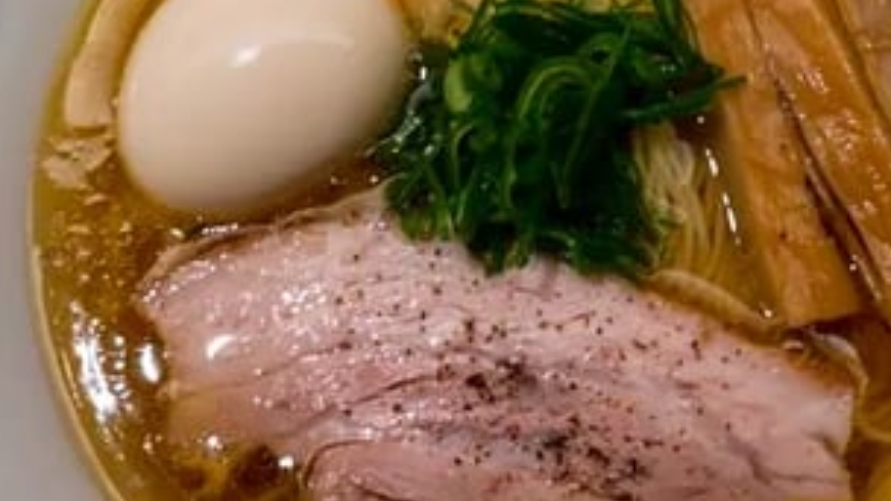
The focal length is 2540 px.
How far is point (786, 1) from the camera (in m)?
0.438
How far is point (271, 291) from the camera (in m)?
0.437
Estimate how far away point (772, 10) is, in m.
0.438
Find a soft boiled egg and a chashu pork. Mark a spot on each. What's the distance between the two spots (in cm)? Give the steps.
Soft boiled egg: at (259, 77), depth ≈ 42.6 cm
Chashu pork: at (496, 405), depth ≈ 43.7 cm
Difference in the image plane ≈ 6.8 cm
Depth difference = 43.7 - 42.6 = 1.1 cm
Straight-line distance = √(difference in the image plane² + depth difference²) = √(6.8² + 1.1²) = 6.9 cm
